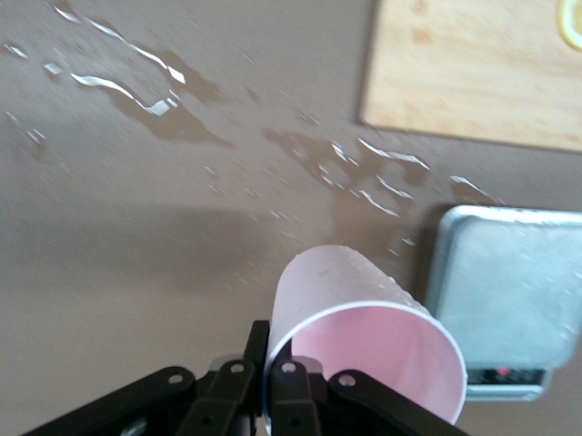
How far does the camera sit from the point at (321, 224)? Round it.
roughly 32 centimeters

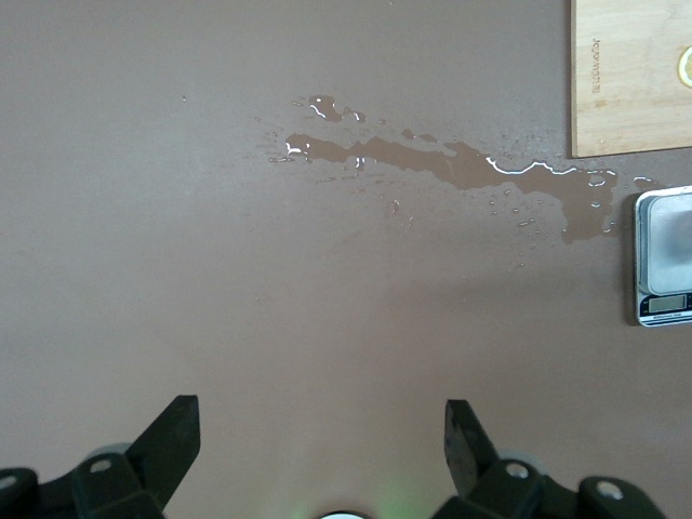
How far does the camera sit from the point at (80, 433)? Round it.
roughly 68 centimeters

